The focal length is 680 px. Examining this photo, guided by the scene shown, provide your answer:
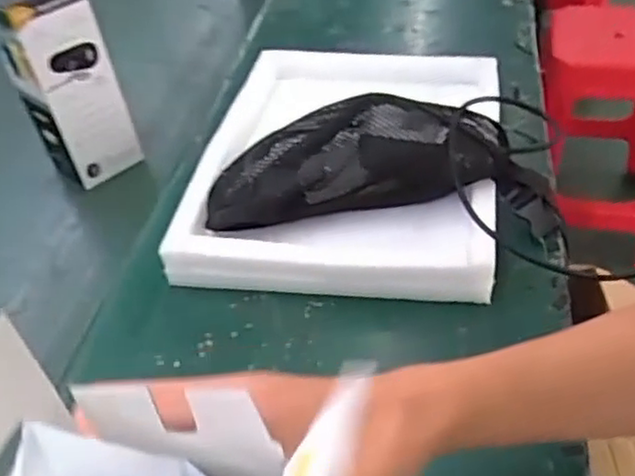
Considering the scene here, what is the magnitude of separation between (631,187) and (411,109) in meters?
1.384

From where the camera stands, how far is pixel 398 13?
1.041 meters

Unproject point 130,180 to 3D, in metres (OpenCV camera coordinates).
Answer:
(-0.208, -0.064, 0.786)

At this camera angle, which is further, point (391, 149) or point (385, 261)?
point (391, 149)

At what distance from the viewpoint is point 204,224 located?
62.5 cm

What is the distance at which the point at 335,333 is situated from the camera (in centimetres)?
55.7

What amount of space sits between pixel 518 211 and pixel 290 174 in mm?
212

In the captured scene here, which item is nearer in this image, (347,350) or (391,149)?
(347,350)

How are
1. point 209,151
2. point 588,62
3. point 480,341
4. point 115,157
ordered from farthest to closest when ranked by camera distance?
point 588,62 > point 115,157 > point 209,151 > point 480,341

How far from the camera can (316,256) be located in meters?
0.573

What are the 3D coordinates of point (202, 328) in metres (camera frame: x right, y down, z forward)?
(-0.095, 0.076, 0.579)

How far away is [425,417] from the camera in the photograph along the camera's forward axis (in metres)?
0.295

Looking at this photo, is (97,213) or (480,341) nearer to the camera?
(480,341)

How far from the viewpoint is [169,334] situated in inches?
22.42

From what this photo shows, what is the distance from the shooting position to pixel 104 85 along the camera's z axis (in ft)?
2.409

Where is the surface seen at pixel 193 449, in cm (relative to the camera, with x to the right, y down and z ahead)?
(-4.4, 7.5, 24.6)

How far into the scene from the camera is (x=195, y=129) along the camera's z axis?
2.718ft

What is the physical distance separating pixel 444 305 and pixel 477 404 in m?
0.253

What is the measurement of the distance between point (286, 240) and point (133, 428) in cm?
37.0

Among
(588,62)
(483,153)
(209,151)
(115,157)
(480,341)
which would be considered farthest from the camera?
(588,62)

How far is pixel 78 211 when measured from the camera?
0.752m

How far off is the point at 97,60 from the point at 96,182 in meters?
0.133

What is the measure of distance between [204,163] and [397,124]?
20.1 cm
